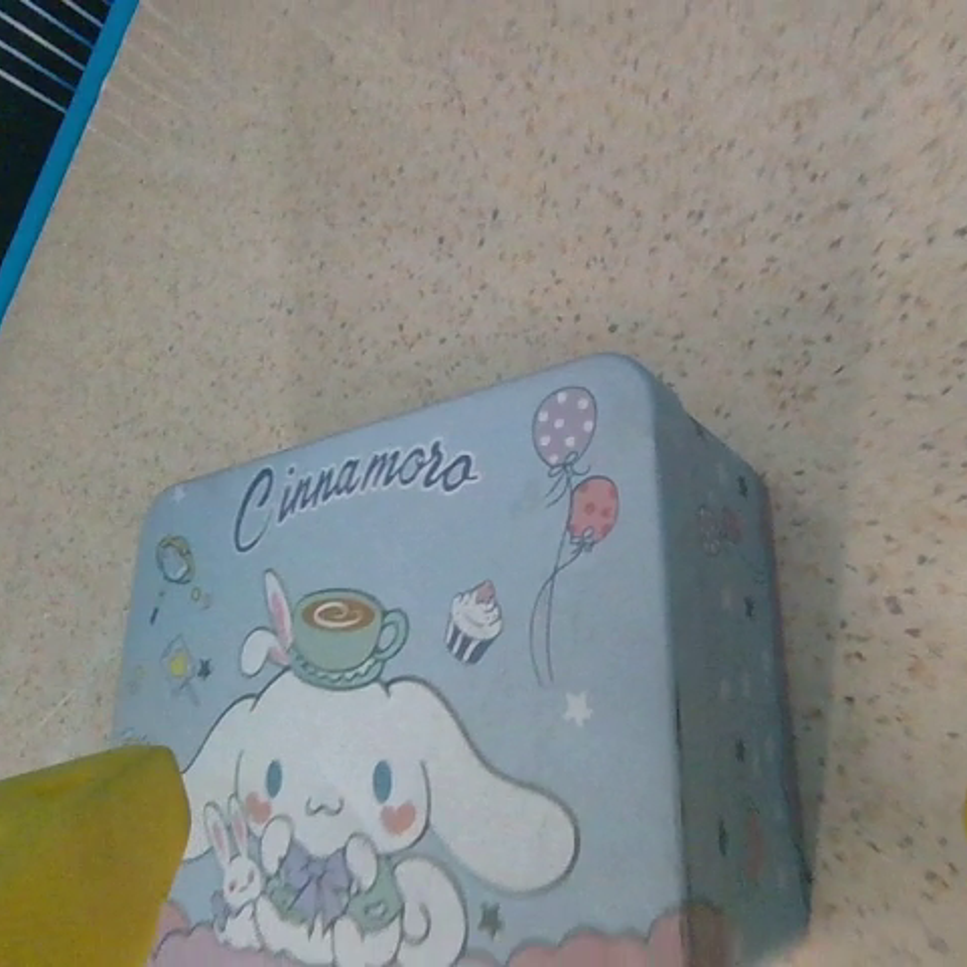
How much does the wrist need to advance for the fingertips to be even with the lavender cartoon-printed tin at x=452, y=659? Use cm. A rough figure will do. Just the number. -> 6
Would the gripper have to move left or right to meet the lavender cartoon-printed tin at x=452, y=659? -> left
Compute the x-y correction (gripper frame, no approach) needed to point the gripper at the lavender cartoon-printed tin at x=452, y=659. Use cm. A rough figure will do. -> left 2 and down 3
